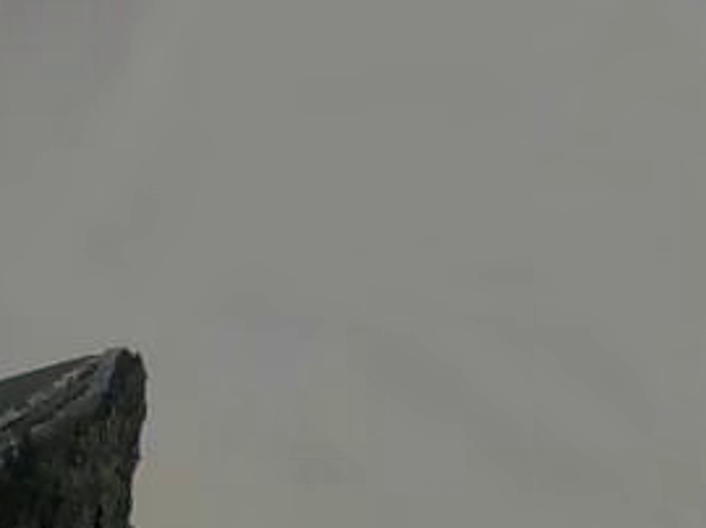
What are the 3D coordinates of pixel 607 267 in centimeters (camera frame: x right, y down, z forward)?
(11.3, 0.2, 47.1)

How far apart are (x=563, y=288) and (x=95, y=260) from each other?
0.694 feet

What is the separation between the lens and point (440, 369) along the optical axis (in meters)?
0.438

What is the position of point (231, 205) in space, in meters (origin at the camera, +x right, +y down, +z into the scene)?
(-0.058, -0.028, 0.508)

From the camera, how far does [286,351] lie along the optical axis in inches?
17.64

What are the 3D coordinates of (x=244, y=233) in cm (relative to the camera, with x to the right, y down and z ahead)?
(-5.0, -1.4, 49.6)

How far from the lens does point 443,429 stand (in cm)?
41.8

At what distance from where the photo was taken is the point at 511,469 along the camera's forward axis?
0.405 m

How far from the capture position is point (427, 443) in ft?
1.361

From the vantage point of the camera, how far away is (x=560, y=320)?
45.2 cm

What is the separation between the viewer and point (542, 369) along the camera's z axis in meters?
0.436

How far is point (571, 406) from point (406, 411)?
66mm

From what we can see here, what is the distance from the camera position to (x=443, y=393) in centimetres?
43.0

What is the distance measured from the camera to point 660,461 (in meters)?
0.403
